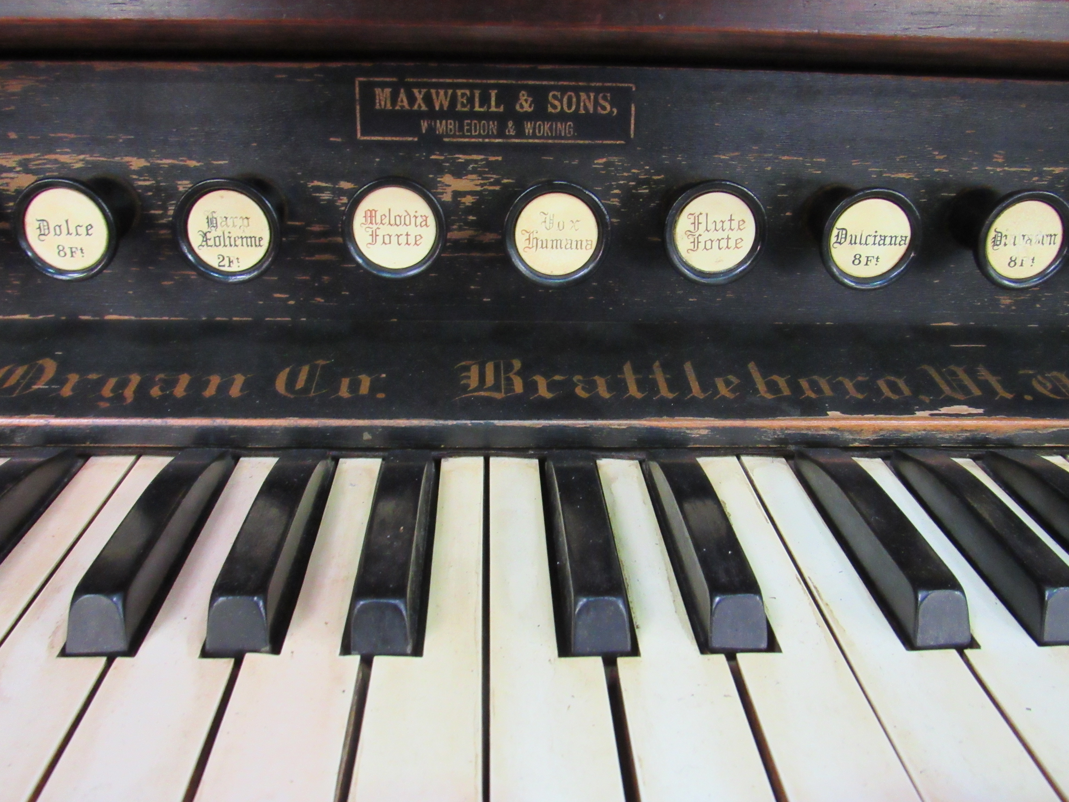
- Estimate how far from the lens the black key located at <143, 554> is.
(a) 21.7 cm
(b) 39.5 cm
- a
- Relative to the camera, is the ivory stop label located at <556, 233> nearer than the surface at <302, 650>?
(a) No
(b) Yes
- a
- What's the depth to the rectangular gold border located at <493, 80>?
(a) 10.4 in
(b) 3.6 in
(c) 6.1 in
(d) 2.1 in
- a
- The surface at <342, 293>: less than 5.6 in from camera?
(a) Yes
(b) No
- b
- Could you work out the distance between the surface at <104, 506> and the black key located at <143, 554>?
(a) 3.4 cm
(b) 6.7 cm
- a
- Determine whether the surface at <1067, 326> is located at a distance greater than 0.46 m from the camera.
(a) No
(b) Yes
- a
